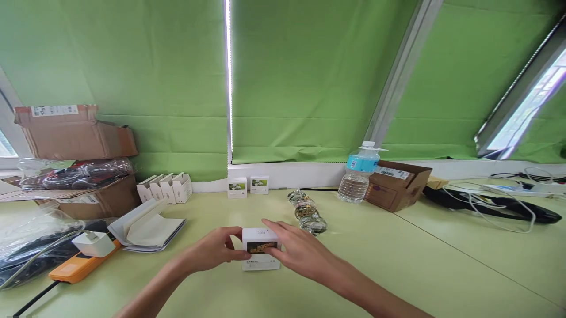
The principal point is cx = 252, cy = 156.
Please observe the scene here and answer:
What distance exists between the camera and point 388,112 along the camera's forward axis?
62.7 centimetres

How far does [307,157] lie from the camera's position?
28.59 inches

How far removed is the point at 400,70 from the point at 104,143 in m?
1.131

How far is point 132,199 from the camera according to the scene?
500mm

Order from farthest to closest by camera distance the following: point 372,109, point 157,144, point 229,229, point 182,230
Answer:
1. point 372,109
2. point 157,144
3. point 182,230
4. point 229,229

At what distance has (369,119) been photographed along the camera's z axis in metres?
0.672

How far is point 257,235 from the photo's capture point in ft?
0.940

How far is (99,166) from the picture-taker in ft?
1.462

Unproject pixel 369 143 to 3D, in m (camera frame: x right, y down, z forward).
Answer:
(0.408, -0.058, 0.480)

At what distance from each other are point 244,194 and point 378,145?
0.744 metres

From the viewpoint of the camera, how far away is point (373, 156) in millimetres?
481

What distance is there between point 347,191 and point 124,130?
0.905m

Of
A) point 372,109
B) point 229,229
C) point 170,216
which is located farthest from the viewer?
point 372,109

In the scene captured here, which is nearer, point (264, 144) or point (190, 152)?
point (190, 152)

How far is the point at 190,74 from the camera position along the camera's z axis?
47.5cm

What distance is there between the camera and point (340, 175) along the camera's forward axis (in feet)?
2.169

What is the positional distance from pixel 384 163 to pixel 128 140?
1.000 metres

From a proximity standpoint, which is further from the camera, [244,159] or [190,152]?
[244,159]

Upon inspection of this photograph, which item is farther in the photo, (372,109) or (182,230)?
(372,109)

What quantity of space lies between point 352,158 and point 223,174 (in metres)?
0.500

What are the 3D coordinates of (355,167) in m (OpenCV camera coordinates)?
(0.374, 0.054, 0.498)

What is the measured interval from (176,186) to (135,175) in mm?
187

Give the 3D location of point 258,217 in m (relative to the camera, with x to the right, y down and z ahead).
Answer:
(0.024, 0.268, 0.453)
